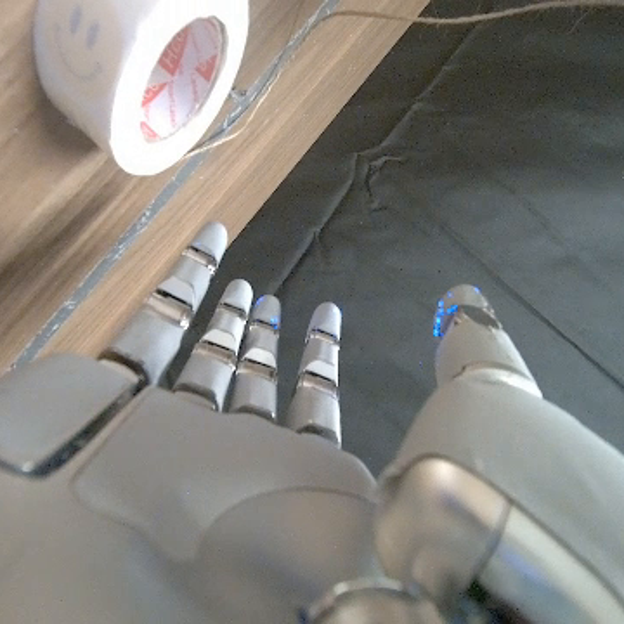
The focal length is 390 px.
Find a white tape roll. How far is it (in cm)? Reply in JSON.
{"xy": [137, 58], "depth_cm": 10.5}
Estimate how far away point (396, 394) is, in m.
0.523
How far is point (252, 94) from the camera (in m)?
0.255
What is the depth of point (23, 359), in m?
0.228
